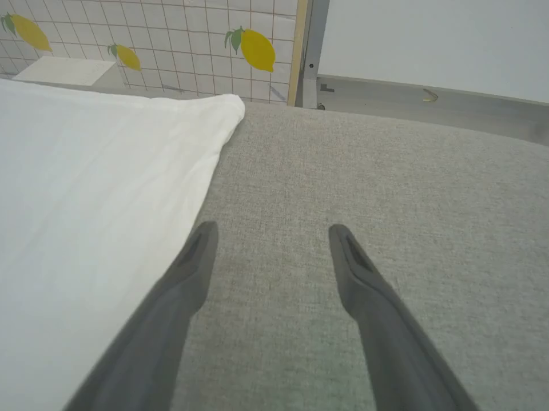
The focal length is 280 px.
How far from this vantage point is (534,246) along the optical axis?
0.530ft

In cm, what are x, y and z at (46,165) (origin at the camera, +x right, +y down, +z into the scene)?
(-14.4, -2.5, 17.0)

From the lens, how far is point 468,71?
79.8cm

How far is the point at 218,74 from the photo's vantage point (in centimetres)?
71.2

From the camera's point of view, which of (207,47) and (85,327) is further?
(207,47)

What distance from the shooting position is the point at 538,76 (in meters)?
0.786

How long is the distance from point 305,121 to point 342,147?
4.3cm

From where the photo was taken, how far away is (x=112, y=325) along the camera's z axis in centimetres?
11.4

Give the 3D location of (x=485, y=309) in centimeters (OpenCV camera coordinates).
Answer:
(9.9, 4.9, 13.4)

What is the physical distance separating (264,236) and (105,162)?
4.51 inches

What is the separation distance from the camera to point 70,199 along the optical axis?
154mm

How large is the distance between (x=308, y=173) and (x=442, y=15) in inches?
31.14

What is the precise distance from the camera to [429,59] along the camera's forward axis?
0.786 m

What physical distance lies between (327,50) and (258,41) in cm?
25.1

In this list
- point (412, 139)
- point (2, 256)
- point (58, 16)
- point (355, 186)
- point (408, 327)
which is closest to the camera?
point (408, 327)

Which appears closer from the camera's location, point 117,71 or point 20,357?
point 20,357

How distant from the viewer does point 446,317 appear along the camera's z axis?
13.0 cm

